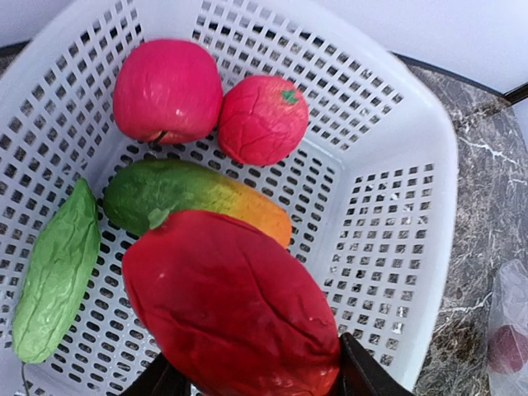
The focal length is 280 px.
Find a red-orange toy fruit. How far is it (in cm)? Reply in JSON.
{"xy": [262, 124], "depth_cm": 17.6}
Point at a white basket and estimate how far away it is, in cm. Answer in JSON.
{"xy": [365, 189], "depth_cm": 22.7}
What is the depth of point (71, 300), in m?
0.139
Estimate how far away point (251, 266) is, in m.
0.072
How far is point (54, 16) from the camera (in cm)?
18.9
